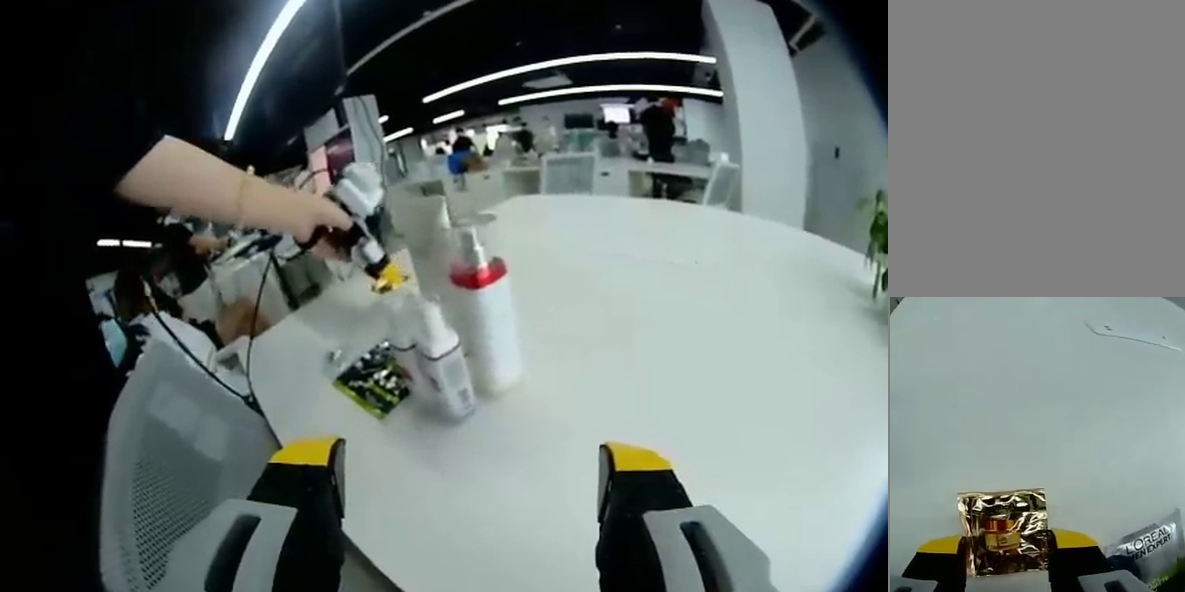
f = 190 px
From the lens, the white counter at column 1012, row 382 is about 219 mm away.
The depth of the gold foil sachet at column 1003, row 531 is 112 mm.
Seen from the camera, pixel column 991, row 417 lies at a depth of 196 mm.
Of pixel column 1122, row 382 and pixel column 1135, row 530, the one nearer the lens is pixel column 1135, row 530.
